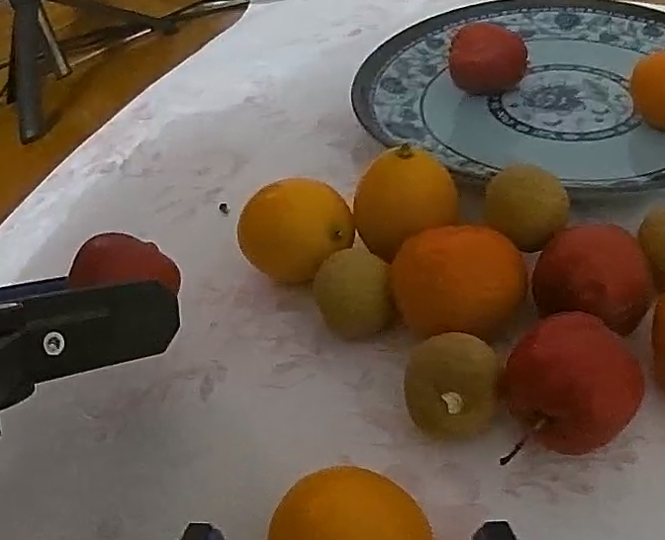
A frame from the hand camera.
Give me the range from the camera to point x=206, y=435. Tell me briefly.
16.2 centimetres from the camera.
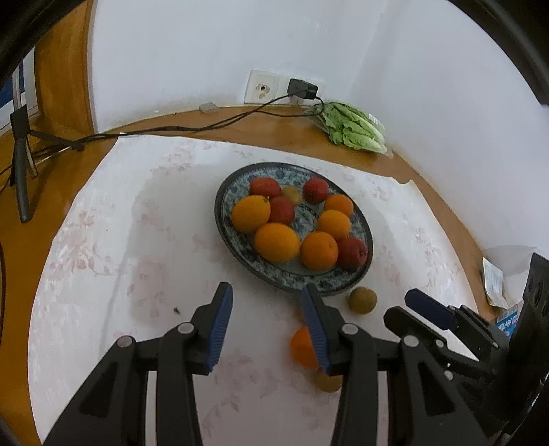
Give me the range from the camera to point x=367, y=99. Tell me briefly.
53.4 centimetres from the camera.
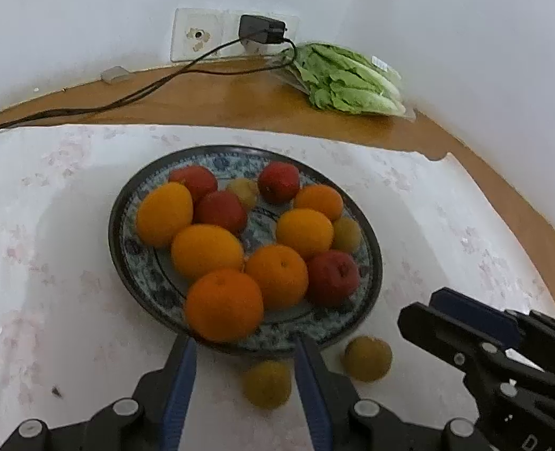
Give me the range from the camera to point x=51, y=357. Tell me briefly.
12.2 centimetres from the camera.
